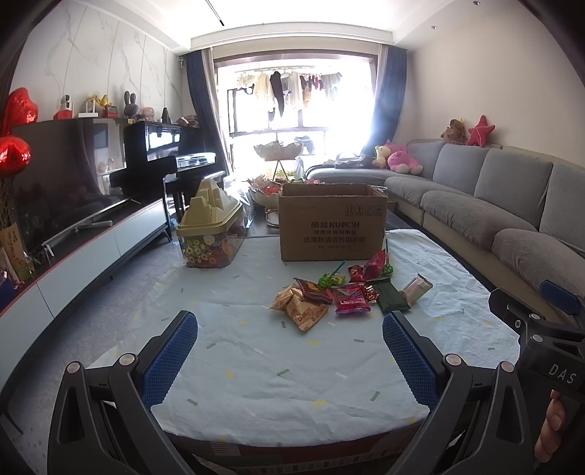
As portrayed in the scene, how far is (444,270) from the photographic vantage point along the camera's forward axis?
1.407 ft

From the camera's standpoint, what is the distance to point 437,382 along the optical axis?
2.10 inches

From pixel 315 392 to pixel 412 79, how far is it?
143.00 inches

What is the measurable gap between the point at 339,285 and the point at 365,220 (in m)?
0.151

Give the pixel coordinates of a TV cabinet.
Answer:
(80, 256)

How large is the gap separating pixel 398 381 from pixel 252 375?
7.01 inches

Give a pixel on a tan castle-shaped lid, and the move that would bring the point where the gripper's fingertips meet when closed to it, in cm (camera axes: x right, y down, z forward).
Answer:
[210,227], offset (-16.6, -8.0, 32.2)

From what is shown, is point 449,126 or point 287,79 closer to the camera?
point 449,126

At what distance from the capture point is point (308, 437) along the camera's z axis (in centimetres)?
16.3

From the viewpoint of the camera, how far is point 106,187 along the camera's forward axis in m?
1.416

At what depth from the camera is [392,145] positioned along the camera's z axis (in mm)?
2501

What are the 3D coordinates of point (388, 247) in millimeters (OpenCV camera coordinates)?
(256, -2, 547)

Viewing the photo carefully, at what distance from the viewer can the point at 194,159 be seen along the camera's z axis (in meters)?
1.904

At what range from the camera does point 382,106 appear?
2.379 meters

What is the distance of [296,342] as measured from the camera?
0.291m

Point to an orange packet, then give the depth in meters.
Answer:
(302, 311), 0.315 meters

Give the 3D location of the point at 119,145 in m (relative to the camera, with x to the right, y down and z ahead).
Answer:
(-1.516, -0.920, 1.413)

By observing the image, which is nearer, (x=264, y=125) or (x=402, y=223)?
(x=402, y=223)

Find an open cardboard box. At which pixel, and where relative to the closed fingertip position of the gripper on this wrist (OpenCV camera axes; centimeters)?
(332,223), offset (8.8, -8.7, 33.1)

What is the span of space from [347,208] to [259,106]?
3623mm

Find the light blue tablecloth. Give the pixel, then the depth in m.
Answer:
[278, 354], 0.272 m
